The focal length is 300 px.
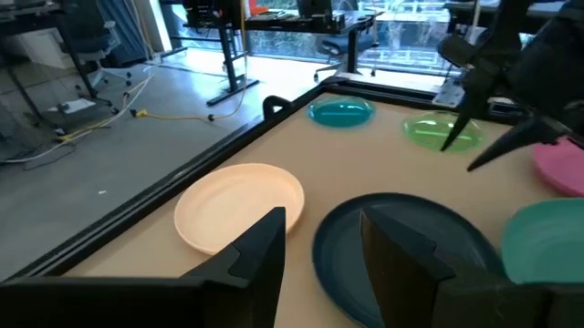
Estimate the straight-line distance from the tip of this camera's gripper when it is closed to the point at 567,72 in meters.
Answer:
0.242

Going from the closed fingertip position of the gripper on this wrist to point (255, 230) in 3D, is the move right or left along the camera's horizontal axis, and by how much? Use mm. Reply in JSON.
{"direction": "left", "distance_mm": 21}

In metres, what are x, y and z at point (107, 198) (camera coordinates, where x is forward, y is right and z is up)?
(1.912, -1.223, -0.203)

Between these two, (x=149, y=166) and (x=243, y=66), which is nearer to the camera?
(x=149, y=166)

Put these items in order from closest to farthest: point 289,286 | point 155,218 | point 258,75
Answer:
1. point 289,286
2. point 155,218
3. point 258,75

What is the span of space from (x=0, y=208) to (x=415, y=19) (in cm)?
364.6

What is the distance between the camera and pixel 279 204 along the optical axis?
0.440 meters

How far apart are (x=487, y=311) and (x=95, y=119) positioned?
3.555 metres

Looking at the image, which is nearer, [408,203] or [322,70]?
[408,203]

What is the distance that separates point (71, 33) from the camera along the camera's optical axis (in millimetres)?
3231

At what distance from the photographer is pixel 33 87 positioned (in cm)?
360.5

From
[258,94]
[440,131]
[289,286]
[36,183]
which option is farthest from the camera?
[258,94]

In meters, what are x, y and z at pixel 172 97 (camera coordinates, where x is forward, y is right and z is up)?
(3.241, -1.352, 0.761)

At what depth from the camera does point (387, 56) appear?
3.135 metres

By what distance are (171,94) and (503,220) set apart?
349.2 centimetres

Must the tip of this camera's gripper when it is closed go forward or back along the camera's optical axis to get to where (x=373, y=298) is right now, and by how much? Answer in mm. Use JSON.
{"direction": "forward", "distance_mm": 190}

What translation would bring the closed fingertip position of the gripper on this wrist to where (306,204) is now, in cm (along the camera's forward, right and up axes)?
(33.1, 0.7, -3.7)

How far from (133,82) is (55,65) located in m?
1.076

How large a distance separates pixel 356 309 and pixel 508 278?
0.154m

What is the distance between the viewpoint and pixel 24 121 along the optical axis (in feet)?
9.869

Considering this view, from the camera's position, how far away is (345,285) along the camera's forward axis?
1.028ft

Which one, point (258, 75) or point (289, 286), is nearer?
point (289, 286)

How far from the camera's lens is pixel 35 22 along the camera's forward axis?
2.561 m

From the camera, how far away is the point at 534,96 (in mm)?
251

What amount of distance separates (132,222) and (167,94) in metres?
3.273

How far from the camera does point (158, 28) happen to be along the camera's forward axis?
4.343 metres

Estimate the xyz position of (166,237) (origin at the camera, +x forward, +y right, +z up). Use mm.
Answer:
(405, -176, -97)
